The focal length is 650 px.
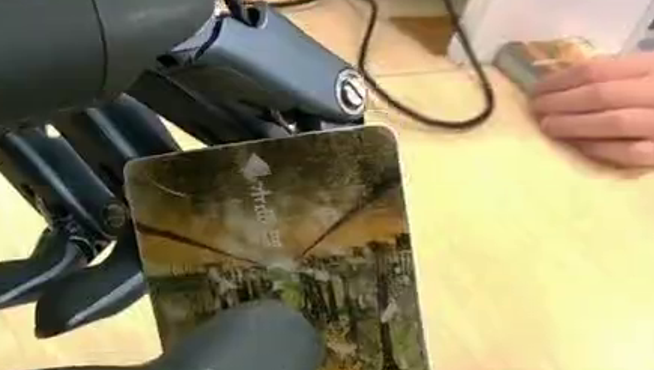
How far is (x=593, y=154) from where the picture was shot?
37.2 cm

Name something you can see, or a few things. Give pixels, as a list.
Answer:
- card (361, 342)

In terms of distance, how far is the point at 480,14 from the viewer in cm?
40.2

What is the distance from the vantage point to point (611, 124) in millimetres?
360

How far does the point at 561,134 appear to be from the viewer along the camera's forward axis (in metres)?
0.375

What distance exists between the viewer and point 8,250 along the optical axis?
218mm

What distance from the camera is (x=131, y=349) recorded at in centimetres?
20.0

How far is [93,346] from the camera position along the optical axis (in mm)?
198

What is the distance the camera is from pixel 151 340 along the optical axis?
8.02 inches
